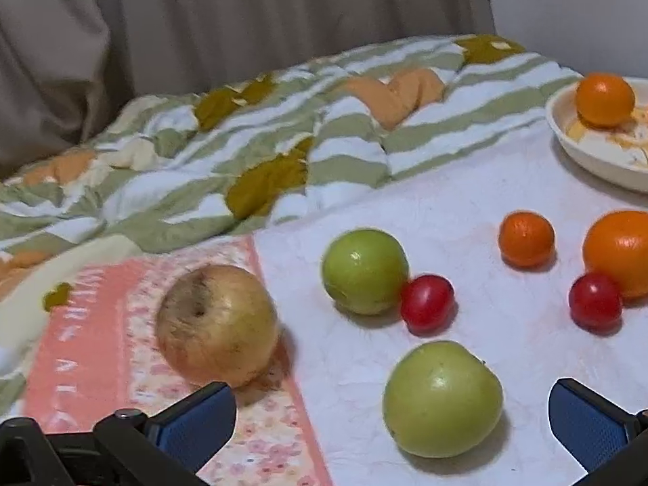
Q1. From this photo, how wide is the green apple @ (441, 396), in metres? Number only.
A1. 0.052

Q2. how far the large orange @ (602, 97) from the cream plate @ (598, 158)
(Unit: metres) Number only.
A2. 0.107

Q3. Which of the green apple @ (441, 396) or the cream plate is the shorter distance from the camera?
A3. green apple

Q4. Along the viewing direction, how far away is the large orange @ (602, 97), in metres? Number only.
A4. 0.418

